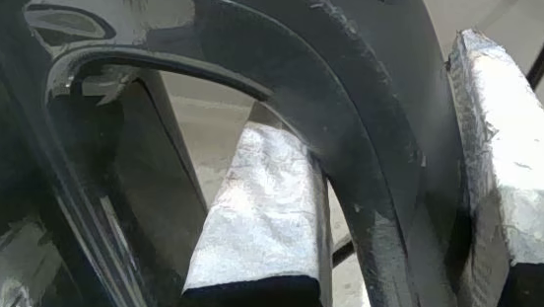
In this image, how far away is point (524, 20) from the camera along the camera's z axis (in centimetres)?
29.3

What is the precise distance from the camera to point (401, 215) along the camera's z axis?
0.100 meters

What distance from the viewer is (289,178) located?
0.095m

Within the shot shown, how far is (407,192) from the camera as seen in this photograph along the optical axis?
9.8 cm

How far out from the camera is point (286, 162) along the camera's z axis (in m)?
0.098

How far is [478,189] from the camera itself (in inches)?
3.84

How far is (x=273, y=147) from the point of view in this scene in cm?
10.1
